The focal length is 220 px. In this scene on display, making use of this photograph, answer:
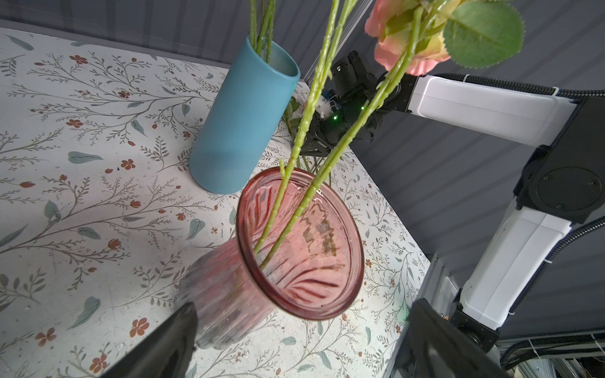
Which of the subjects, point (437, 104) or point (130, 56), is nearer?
point (437, 104)

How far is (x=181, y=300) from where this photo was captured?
9.82 inches

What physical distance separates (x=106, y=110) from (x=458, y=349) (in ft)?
1.51

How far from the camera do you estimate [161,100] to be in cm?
39.5

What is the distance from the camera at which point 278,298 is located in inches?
4.40

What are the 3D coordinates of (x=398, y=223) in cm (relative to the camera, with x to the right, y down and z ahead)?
(29.2, 9.9, 65.8)

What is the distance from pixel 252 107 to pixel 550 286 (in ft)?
2.62

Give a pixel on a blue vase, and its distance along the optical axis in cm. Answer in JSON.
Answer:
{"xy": [241, 113], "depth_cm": 25.8}

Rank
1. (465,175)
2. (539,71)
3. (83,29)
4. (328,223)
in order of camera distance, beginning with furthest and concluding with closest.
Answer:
(465,175) > (539,71) > (83,29) > (328,223)

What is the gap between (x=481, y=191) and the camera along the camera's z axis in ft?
1.90

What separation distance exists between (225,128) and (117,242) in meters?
0.18

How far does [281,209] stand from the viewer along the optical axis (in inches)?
6.79

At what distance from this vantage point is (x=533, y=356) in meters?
0.55

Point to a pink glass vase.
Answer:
(221, 290)

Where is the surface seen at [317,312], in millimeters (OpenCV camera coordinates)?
(9, 64, 119)

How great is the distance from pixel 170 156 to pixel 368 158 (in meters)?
0.60

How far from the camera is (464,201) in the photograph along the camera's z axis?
60.9 cm

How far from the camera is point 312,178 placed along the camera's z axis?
178mm

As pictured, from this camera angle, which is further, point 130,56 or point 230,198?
point 130,56
